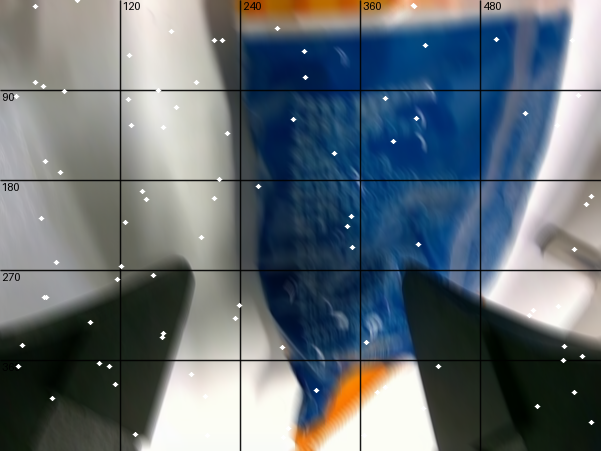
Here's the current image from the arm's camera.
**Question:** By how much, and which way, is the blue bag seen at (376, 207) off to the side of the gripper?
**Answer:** Right 30mm

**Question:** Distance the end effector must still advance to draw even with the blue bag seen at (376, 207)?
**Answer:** Around 8mm

